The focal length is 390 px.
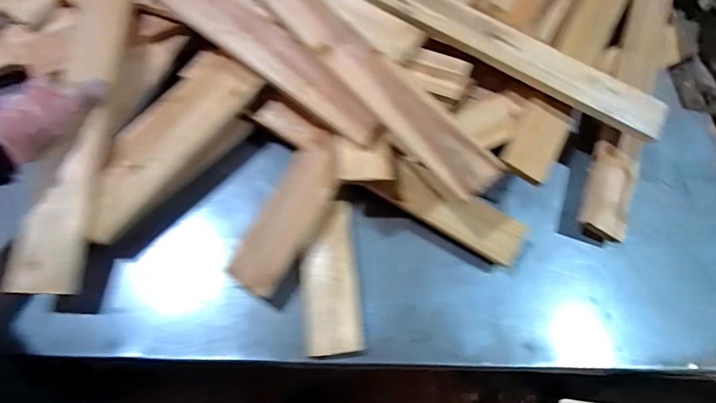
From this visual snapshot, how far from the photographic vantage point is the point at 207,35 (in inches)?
20.25

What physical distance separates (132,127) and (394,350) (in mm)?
428

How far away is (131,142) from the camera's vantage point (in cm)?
49.4

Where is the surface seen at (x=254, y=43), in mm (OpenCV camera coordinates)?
(-131, -200, 499)

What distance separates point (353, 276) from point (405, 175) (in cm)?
14.5

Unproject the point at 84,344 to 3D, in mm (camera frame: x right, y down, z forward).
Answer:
(-306, 160, 441)

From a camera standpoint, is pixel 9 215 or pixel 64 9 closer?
pixel 9 215

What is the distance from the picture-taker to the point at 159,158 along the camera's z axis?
481 mm

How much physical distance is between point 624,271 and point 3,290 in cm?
72.4

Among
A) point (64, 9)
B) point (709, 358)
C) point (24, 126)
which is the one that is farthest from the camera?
point (64, 9)

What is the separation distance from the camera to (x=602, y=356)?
471mm

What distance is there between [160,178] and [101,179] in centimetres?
6.3

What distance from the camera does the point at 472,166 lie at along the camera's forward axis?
0.43m

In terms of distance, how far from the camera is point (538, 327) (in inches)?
18.95

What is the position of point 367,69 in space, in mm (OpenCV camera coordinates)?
(12, -160, 476)

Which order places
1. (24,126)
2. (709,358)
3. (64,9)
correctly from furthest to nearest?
(64,9) → (709,358) → (24,126)

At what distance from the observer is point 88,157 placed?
0.46m

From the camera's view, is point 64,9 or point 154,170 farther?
point 64,9

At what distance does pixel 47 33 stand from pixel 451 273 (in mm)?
644

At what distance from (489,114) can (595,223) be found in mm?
194

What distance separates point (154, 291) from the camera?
0.48m

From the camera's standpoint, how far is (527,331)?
0.48 meters
